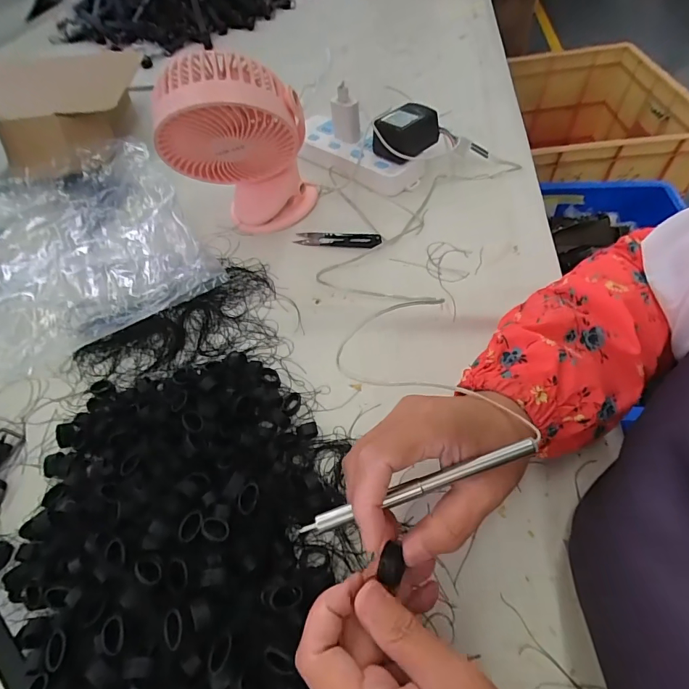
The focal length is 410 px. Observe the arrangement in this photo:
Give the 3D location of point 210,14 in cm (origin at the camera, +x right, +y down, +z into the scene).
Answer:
(-27.9, -68.6, 86.3)

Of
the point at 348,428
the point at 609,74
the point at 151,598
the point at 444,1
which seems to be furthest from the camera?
the point at 609,74

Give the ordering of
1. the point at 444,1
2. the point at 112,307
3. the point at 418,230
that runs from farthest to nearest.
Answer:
the point at 444,1
the point at 418,230
the point at 112,307

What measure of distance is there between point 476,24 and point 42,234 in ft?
2.946

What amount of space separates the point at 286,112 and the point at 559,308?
0.292 m

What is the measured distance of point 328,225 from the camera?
0.485 metres

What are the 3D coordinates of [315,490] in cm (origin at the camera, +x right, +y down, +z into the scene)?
(-2.2, 10.9, 30.9)

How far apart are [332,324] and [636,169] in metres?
1.145

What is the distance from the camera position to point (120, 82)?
77.7 centimetres

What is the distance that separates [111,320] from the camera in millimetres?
405

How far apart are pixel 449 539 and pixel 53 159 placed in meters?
0.641

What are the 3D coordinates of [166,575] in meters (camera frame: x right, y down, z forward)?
(-0.111, 0.144, 0.258)

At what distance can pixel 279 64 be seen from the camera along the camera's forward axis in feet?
2.762

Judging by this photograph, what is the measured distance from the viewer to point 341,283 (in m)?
0.420

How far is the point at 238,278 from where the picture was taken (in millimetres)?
447

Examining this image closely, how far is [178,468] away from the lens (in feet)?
0.979

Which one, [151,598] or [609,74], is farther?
[609,74]

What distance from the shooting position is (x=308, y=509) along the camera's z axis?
300 millimetres

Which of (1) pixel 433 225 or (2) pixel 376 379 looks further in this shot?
(1) pixel 433 225

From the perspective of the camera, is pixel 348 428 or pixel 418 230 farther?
pixel 418 230

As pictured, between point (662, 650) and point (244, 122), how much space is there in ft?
1.463

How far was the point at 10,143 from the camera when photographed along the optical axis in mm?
529

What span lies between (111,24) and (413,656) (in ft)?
3.767
